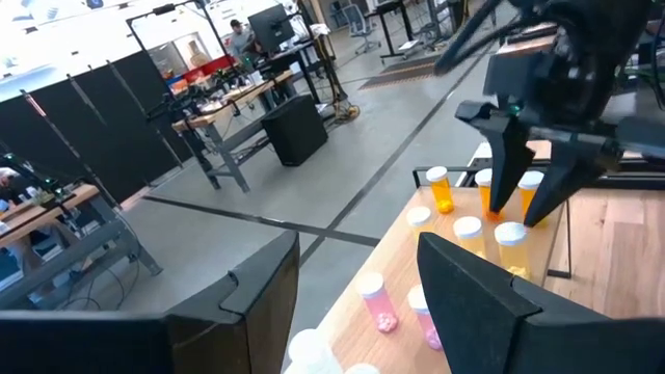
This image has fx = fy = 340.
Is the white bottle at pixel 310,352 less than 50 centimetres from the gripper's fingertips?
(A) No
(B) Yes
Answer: B
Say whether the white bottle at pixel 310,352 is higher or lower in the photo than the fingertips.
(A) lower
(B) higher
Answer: A
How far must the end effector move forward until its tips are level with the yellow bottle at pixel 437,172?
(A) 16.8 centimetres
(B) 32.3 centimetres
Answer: B
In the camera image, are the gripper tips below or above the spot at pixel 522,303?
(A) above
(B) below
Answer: A
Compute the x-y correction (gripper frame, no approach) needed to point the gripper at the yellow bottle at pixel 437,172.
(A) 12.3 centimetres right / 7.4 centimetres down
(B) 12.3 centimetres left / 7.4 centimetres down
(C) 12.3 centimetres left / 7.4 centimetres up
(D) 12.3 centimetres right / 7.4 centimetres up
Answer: A
